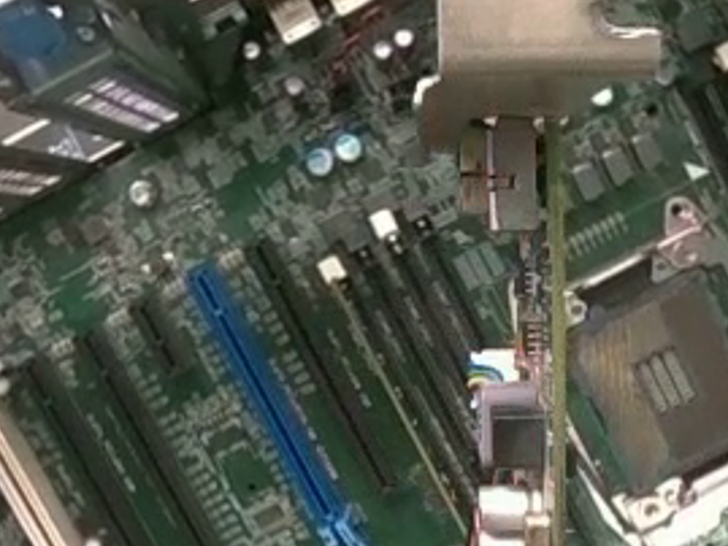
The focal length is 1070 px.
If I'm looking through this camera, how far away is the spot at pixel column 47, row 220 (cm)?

Roughly 34.6 cm from the viewpoint.

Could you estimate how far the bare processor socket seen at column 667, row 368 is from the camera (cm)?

Roughly 33.6 cm.

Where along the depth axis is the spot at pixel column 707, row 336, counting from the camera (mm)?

The depth is 335 mm.

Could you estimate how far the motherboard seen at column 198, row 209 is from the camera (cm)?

Maybe 34.3 cm.

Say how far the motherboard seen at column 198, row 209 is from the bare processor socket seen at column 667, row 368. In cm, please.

It comes to 15.7 cm.

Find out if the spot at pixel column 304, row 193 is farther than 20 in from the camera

nope

